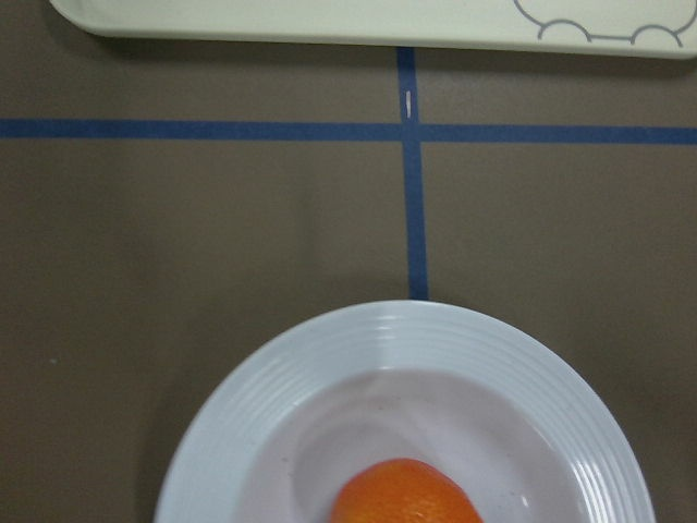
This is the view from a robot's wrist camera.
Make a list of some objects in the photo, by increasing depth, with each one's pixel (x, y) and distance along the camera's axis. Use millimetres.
- orange fruit: [401, 489]; 201 mm
- white bowl: [468, 394]; 229 mm
- white tray: [660, 28]; 293 mm

